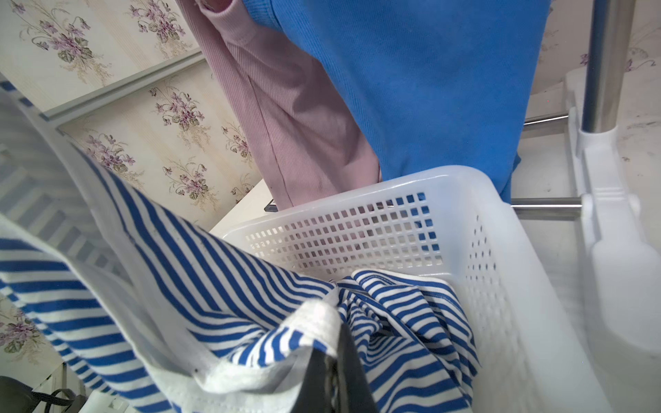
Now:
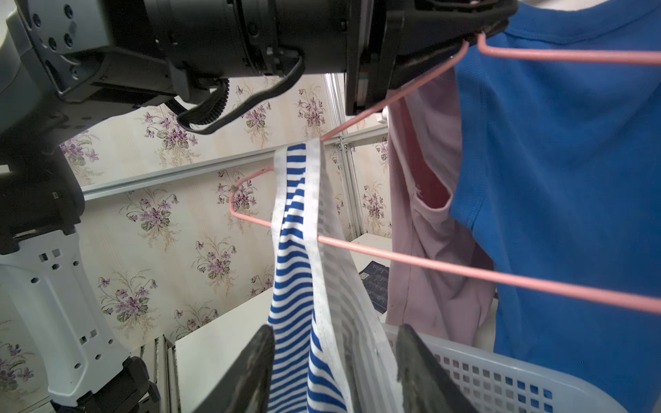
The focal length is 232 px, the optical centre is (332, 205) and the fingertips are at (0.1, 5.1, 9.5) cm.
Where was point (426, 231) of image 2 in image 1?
[265, 76]
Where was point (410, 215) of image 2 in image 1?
[233, 58]
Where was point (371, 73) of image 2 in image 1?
out of view
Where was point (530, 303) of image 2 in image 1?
[388, 111]
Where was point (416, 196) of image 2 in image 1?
[203, 8]
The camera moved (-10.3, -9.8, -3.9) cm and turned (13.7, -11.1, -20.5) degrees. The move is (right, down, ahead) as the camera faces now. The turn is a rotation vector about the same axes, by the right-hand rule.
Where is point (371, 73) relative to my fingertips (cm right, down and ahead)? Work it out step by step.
In image 1: out of view, so can't triangulate
Estimated depth ≈ 14.4 cm
Right of the camera ≈ 2.4 cm
Down from the camera ≈ -7.6 cm
Offset = (right, down, depth) - fingertips = (2.4, -7.6, 14.4) - (0.1, 5.1, 9.5) = (2.3, -12.7, 4.9) cm
Between the fingers? no
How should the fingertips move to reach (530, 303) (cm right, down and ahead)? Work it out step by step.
In image 1: (388, 111)
Lens distortion: small, but non-square pixels can throw off triangulation
Estimated depth ≈ 24.5 cm
Right of the camera ≈ 21.0 cm
Down from the camera ≈ 9.7 cm
Offset = (right, down, depth) - fingertips = (21.0, 9.7, 24.5) - (0.1, 5.1, 9.5) = (20.9, 4.6, 15.0) cm
Between the fingers? no
